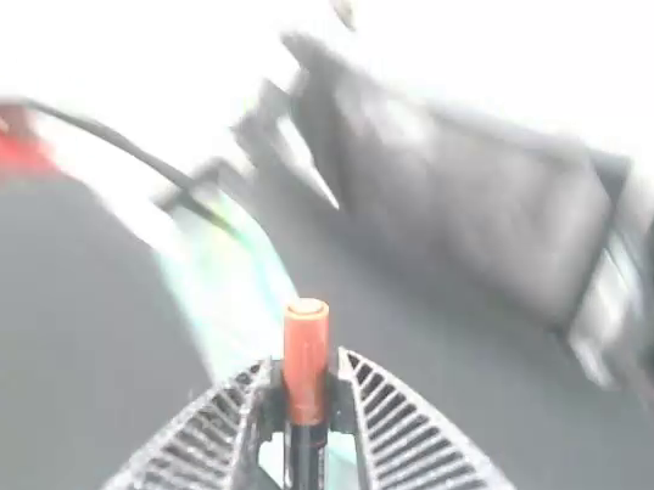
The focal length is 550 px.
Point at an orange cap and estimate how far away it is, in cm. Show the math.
Pixel: (306, 347)
Opposite edges: (306, 298), (306, 424)
Size in the image = 424 - 298 = 126 px
Real size ≈ 2.9 cm
Depth = focal length × real size / size in the image = 550 × 2.9 / 126 = 12.7 cm
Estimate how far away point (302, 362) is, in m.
0.125
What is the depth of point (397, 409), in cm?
10.7
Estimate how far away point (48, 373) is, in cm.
41.3
